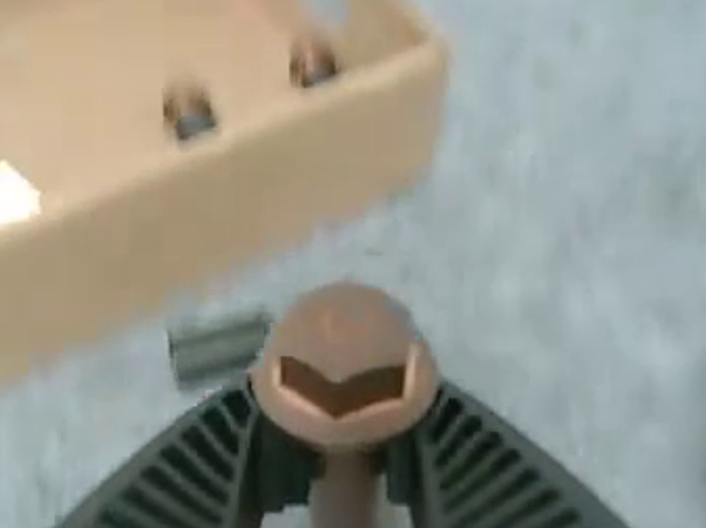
(1) Work out how far the copper bolt at 340,367 is from the camera's viewpoint.
a: 10.4 centimeters
b: 22.2 centimeters
Solution: a: 10.4 centimeters
(2) Could you estimate how far the spot at pixel 589,382 is from the camera?
a: 6.3 centimeters
b: 13.9 centimeters
c: 30.5 centimeters
Solution: c: 30.5 centimeters
(3) which is deeper the spot at pixel 637,401 or the spot at pixel 250,426
a: the spot at pixel 250,426
b: the spot at pixel 637,401
Solution: b: the spot at pixel 637,401
